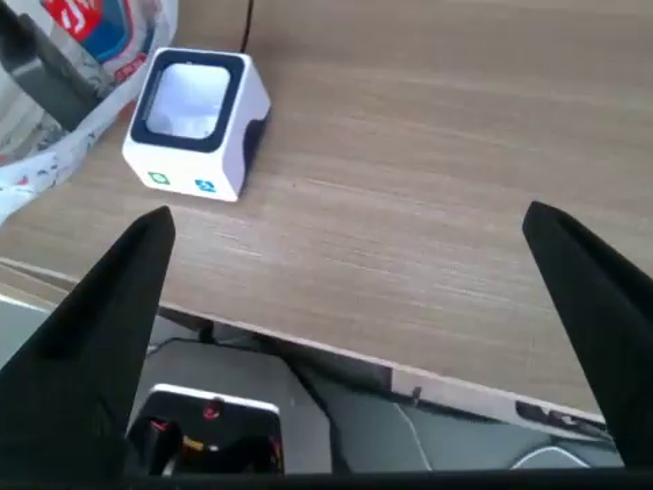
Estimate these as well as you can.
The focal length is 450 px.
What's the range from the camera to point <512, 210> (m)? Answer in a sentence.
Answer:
From where the picture was taken, point <512, 210> is about 0.372 m away.
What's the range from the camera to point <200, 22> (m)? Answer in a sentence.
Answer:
From where the picture was taken, point <200, 22> is about 0.484 m away.
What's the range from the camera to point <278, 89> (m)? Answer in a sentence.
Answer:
From where the picture was taken, point <278, 89> is about 0.437 m away.
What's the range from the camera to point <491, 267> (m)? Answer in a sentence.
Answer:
From where the picture was taken, point <491, 267> is about 0.356 m away.
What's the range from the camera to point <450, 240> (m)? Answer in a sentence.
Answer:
From where the picture was taken, point <450, 240> is about 0.366 m away.
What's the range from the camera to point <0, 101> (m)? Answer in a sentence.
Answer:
From where the picture was taken, point <0, 101> is about 0.443 m away.
